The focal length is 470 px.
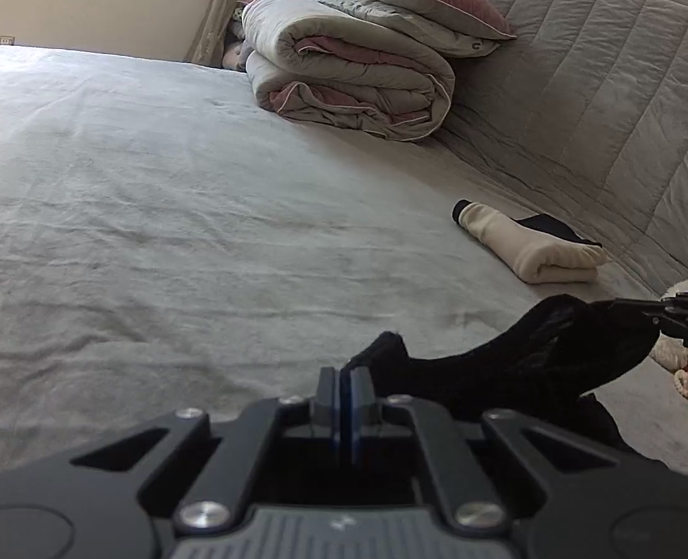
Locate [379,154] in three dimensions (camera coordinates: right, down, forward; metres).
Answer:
(0.075, -0.265, 0.971)

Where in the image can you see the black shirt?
[523,364]

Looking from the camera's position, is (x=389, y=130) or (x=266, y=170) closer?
(x=266, y=170)

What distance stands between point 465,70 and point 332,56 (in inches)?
17.84

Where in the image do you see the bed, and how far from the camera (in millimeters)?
[109,226], 411 millimeters

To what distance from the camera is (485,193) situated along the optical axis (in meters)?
0.941

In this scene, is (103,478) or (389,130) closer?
(103,478)

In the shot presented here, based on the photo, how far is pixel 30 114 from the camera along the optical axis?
592mm

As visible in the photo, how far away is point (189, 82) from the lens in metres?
1.090

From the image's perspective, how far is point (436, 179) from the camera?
930 mm

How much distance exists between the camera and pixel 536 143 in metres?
1.040

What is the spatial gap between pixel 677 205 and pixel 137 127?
1.000m

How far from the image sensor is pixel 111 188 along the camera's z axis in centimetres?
47.8

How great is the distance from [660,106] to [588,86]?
0.198 metres

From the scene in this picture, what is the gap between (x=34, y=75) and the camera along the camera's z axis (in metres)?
0.793

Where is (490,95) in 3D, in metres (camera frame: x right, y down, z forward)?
(0.399, -0.497, 1.165)

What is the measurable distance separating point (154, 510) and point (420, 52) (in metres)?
1.205

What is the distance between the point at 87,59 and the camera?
3.492ft

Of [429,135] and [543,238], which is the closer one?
[543,238]
